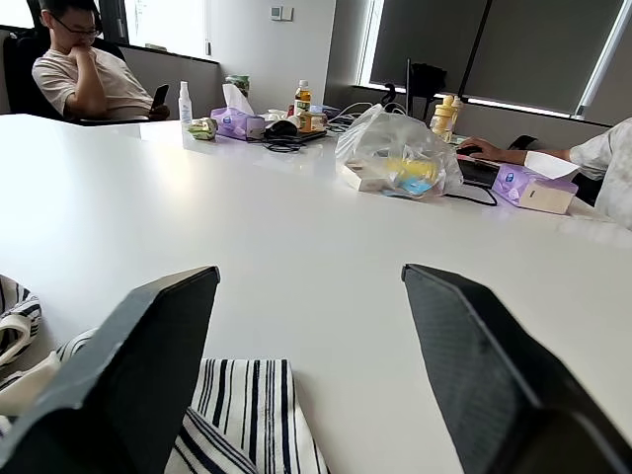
the surface at (349,424) observed depth:
16.6 cm
the surface at (610,284) observed depth:
36.5 cm
the surface at (389,454) observed depth:
15.5 cm
the surface at (585,215) observed depth:
62.7 cm
